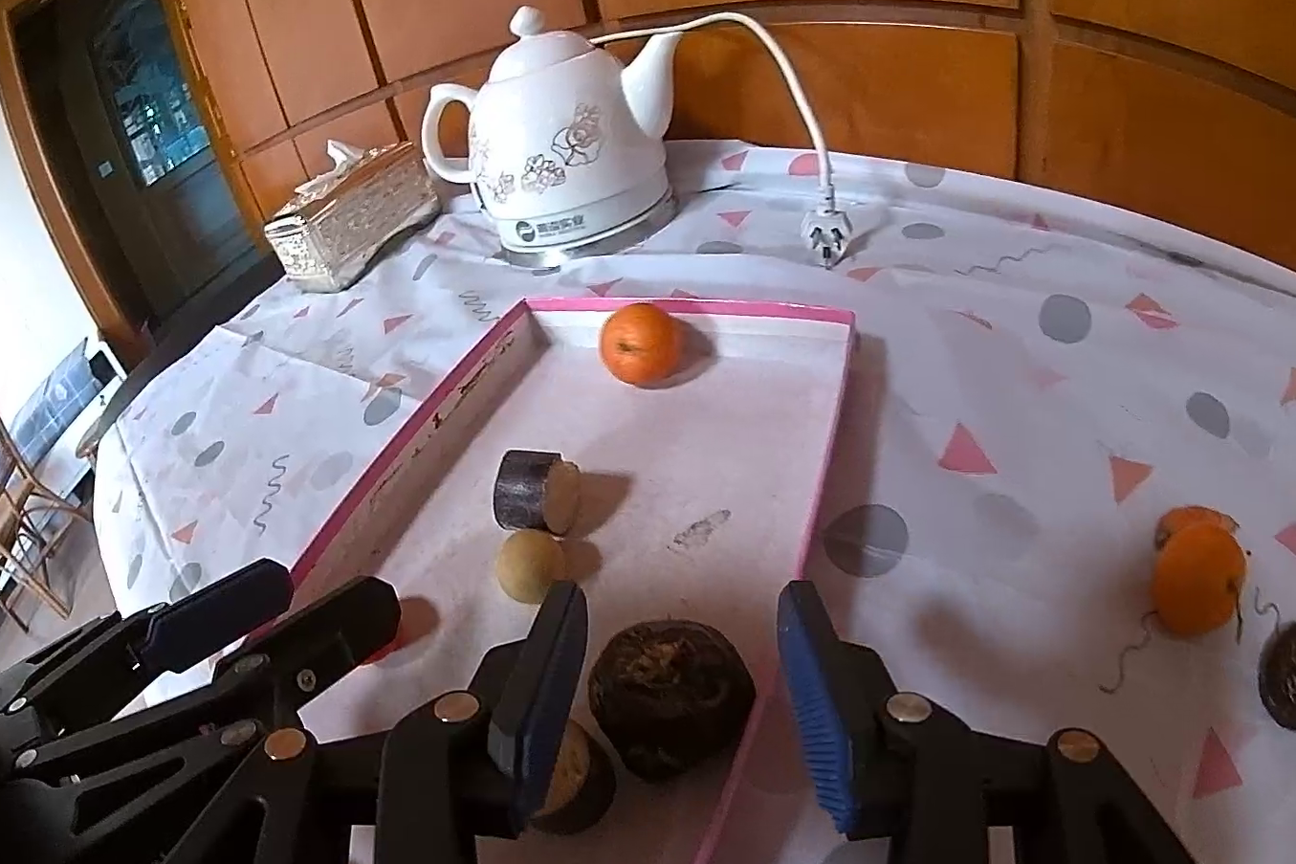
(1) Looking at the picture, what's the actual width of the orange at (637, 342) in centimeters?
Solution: 3.9 cm.
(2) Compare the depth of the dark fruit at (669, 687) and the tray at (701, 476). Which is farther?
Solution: The tray.
